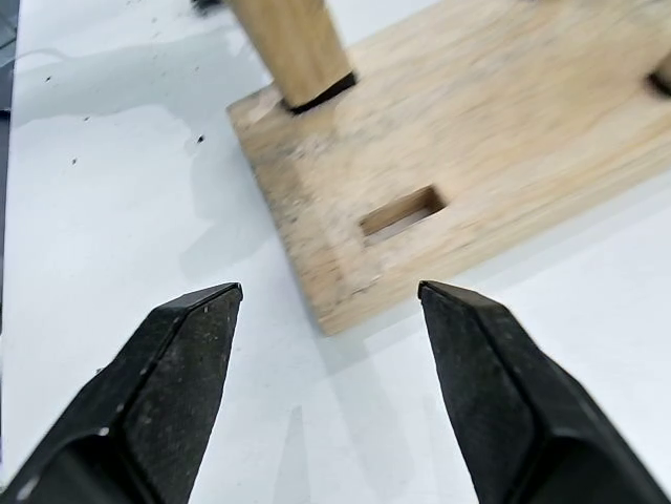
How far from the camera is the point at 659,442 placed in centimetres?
10.7

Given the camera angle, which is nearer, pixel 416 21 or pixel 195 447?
pixel 195 447

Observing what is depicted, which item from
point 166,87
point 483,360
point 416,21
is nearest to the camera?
point 483,360

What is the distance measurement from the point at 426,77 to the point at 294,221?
0.10 metres

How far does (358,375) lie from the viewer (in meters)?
0.14

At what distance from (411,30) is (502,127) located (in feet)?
0.26

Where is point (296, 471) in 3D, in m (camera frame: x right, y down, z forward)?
(-0.014, 0.079, 0.127)

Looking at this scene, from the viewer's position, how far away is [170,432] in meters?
0.06

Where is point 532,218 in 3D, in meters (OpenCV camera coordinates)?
(0.080, -0.021, 0.128)

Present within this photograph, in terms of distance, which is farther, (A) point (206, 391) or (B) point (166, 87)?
(B) point (166, 87)

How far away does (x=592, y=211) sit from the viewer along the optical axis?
0.451 feet

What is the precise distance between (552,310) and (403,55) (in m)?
0.14

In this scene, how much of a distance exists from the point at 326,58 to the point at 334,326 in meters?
0.12

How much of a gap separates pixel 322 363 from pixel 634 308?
12.6 cm

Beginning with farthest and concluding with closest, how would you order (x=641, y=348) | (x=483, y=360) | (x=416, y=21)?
(x=416, y=21), (x=641, y=348), (x=483, y=360)

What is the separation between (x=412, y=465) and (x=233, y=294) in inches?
3.62

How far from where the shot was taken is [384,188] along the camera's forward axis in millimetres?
137

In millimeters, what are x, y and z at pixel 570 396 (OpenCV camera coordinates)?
(41, 21, 54)

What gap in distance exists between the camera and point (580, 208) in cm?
13.5

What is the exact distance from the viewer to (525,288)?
5.25 inches

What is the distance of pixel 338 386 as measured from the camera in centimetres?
13.5

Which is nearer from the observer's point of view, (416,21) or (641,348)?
(641,348)

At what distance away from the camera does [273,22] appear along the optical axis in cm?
12.9
